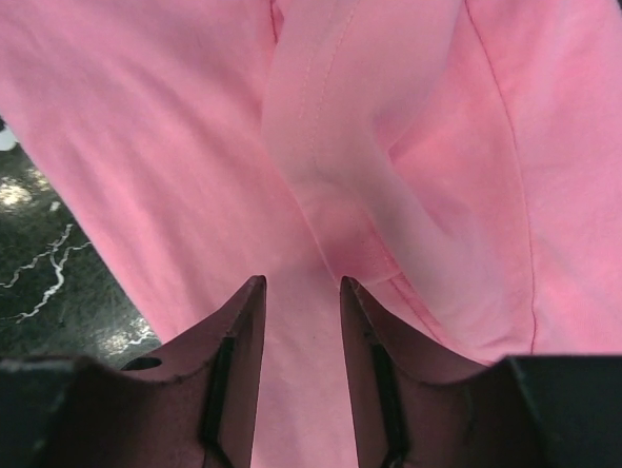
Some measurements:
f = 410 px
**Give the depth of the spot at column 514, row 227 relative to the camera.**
roughly 17.4 cm

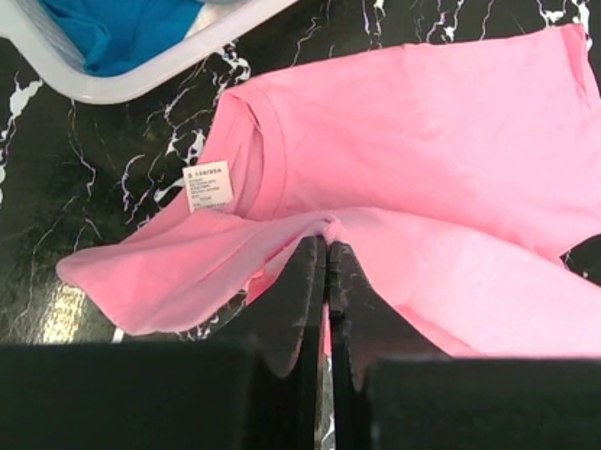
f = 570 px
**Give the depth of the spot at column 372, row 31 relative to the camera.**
roughly 44.1 cm

